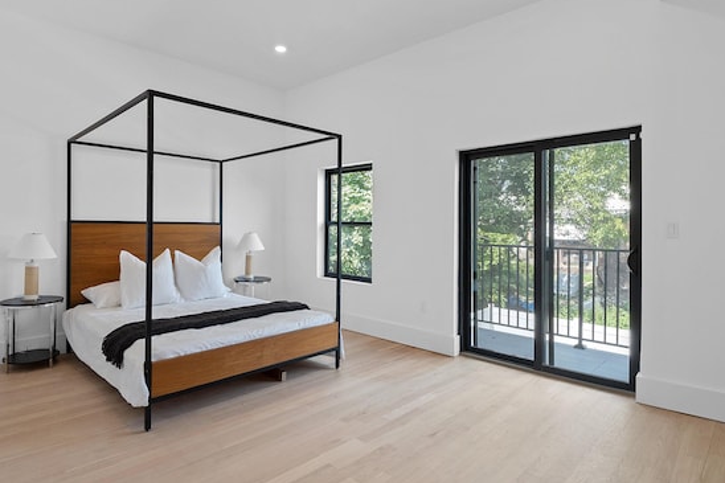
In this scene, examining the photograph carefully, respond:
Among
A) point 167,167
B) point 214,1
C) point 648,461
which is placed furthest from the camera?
point 167,167

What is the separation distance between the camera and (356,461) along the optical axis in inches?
86.8

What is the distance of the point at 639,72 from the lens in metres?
2.95

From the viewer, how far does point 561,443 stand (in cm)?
242

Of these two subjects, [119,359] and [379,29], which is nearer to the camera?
[119,359]

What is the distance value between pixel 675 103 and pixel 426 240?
2119 mm

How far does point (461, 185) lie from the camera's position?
4.00 m

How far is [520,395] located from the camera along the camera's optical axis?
3093 millimetres

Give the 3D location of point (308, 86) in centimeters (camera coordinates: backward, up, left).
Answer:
(-530, 192, 67)

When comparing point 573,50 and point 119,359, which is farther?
point 573,50

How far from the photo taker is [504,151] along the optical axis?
375 centimetres

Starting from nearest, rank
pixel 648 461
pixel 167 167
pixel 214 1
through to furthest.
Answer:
pixel 648 461 < pixel 214 1 < pixel 167 167

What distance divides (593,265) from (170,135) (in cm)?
415

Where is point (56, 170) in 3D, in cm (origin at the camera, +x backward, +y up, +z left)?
(-375, 64, 273)

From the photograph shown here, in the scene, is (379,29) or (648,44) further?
(379,29)

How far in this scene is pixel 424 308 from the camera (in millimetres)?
4187

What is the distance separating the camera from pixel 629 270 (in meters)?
3.17

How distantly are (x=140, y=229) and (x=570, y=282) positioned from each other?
3.94 meters

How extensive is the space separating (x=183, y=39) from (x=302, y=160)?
1.91m

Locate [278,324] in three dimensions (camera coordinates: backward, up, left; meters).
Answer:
(-3.24, -0.62, 0.63)

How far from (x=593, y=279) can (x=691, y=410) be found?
100 centimetres

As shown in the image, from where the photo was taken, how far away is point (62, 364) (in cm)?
354

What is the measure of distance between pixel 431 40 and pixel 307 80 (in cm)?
174
